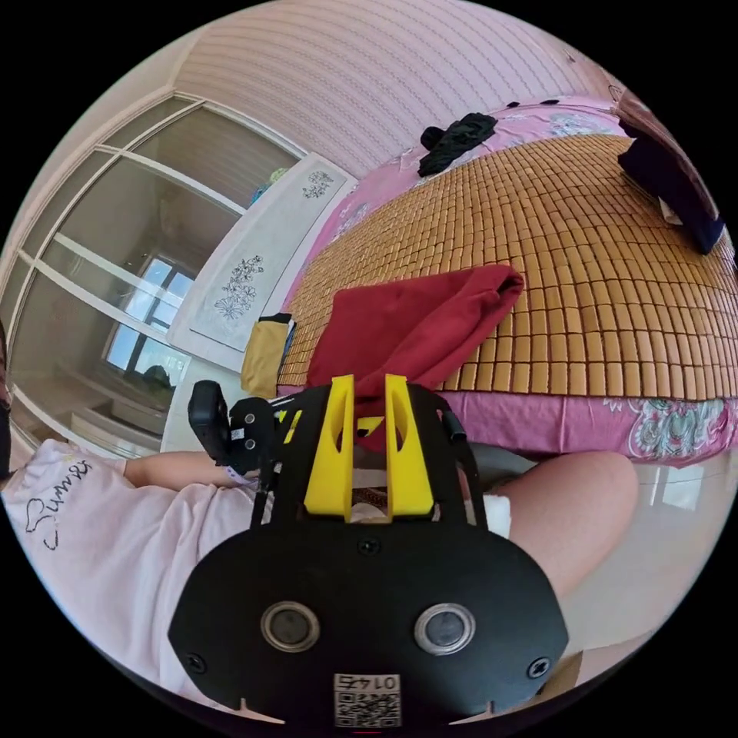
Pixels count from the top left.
Find the depth of pixel (284, 241).
A) 495.3 centimetres B) 241.0 centimetres C) 117.3 centimetres D) 57.1 centimetres
C
Is it the case that pixel (476, 249) lies farther from the camera than pixel (223, 334)?
A) No B) Yes
A
How do pixel (480, 234) and pixel (266, 271) compare, which is closer to the camera?
A) pixel (480, 234) B) pixel (266, 271)
A
Pixel (544, 278) vs pixel (211, 338): is the first one nearer the camera?
A) Yes B) No
A
